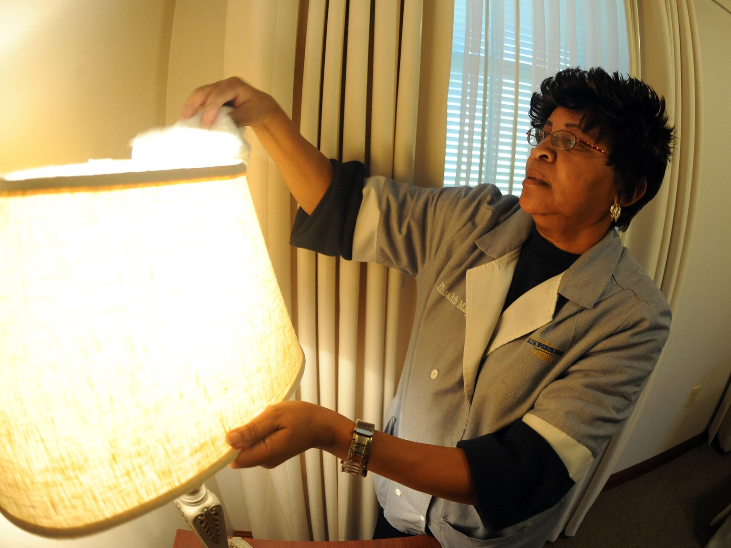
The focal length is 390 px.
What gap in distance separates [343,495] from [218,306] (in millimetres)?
1068

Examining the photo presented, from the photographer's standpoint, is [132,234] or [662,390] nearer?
[132,234]

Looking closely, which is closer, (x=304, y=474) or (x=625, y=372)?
(x=625, y=372)

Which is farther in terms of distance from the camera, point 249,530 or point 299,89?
point 249,530

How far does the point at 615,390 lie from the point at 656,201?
1.02 meters

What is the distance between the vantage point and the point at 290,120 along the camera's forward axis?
0.83 m

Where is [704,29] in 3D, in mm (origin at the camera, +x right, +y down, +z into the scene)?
(1386, -1002, 1670)

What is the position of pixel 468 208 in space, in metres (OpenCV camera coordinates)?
(0.25, -0.16, 0.96)

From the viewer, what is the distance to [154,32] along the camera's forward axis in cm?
89

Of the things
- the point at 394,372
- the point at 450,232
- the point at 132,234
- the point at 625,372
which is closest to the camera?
the point at 132,234

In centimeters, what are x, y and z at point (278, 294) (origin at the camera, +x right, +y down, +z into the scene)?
(-12, 3, 53)

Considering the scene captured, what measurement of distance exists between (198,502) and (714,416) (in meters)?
3.36

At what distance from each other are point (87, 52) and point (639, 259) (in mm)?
1824

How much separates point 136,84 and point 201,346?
752mm

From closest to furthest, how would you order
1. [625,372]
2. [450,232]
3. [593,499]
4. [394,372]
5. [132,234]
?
[132,234]
[625,372]
[450,232]
[394,372]
[593,499]

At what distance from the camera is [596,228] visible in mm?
961

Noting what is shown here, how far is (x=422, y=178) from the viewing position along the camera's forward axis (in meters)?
1.12

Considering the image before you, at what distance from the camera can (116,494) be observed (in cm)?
37

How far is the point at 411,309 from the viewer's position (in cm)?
127

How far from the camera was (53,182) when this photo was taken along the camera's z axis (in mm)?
308

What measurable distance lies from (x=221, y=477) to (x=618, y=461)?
2.15m

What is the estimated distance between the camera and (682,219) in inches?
61.7

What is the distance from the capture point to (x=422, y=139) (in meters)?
1.11
